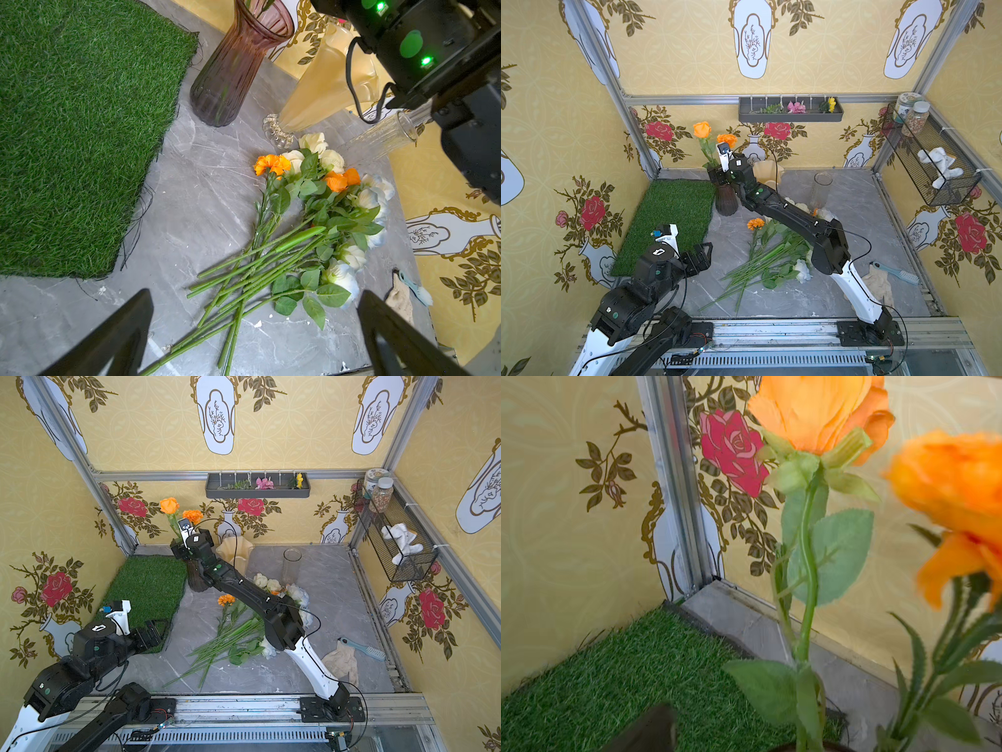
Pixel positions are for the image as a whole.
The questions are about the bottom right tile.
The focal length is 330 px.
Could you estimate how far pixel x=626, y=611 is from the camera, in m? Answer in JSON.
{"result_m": 0.609}
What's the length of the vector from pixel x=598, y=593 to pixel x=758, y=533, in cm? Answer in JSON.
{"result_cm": 24.9}
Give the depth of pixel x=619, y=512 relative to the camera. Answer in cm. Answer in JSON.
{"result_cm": 53.3}
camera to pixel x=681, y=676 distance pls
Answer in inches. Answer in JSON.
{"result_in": 18.5}
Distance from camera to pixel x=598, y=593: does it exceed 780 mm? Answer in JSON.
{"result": false}
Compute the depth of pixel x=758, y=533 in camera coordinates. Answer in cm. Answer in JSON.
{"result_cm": 49.3}
